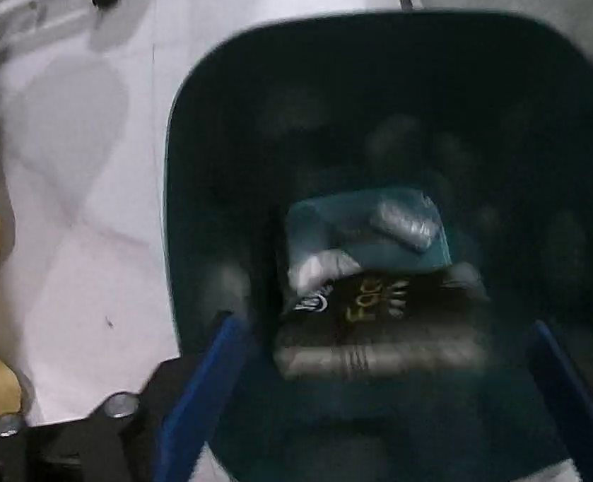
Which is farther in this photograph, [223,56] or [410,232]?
[410,232]

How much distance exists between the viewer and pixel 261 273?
0.379 metres

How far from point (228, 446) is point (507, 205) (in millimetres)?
265

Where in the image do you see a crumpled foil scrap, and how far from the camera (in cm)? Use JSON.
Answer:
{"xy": [404, 222], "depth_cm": 42.7}

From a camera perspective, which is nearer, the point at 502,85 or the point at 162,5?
the point at 502,85

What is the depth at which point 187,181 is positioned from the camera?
7.79 inches

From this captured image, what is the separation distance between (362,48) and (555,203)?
156 mm

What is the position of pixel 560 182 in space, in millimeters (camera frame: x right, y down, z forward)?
(161, -34, 230)

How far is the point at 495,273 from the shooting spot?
359mm

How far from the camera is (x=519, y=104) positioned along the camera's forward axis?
0.773 feet

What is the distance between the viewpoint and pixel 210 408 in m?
0.097

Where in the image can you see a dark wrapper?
(379, 315)

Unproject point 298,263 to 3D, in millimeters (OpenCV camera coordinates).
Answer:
(2, 21, 417)

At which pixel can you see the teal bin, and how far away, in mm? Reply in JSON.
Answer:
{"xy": [415, 132], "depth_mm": 315}

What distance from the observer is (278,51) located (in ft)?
0.649

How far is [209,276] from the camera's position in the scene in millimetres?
218

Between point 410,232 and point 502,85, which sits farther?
point 410,232

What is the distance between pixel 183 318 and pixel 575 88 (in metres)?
0.226

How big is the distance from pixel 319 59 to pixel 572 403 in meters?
0.195

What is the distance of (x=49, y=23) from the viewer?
0.514 m
